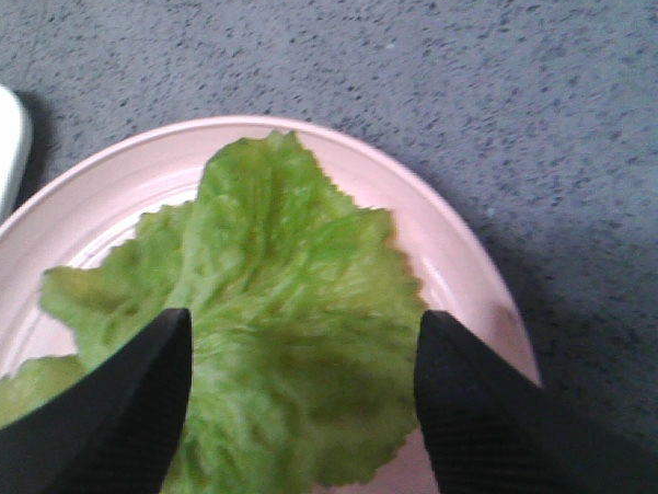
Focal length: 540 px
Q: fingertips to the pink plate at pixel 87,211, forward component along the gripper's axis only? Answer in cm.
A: 8.8
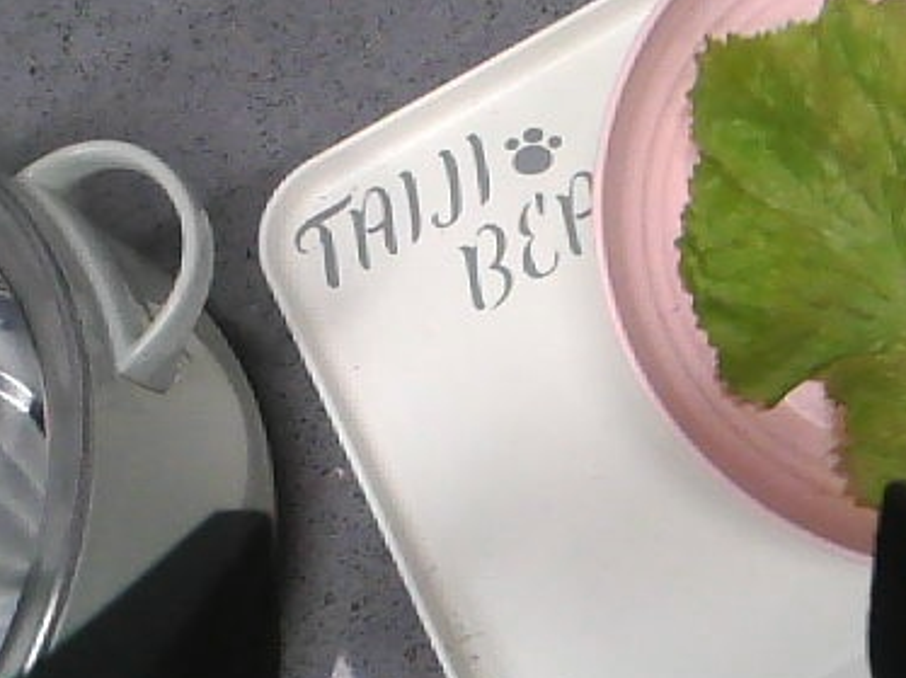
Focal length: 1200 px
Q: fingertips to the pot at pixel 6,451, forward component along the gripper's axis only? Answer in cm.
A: 25.9
